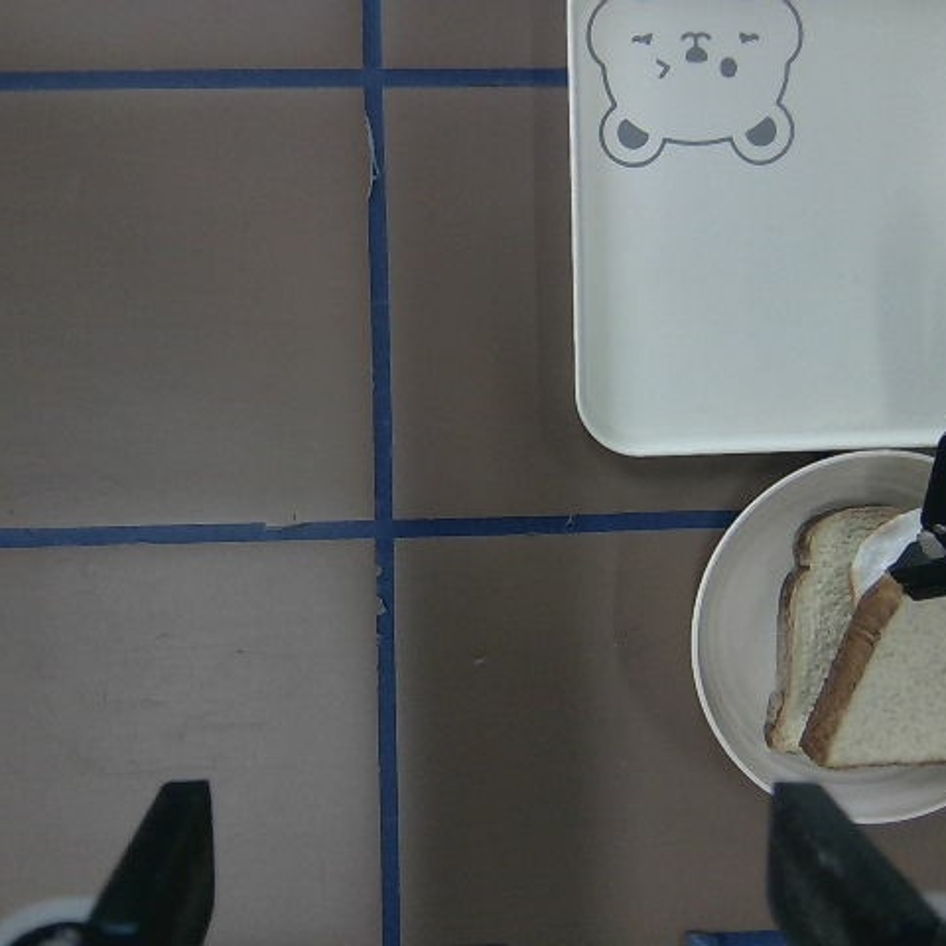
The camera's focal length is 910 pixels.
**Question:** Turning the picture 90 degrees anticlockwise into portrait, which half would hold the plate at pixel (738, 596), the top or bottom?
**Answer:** Top

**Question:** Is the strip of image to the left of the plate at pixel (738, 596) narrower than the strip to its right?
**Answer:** No

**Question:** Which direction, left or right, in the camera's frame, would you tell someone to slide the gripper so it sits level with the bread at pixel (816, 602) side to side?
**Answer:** Right

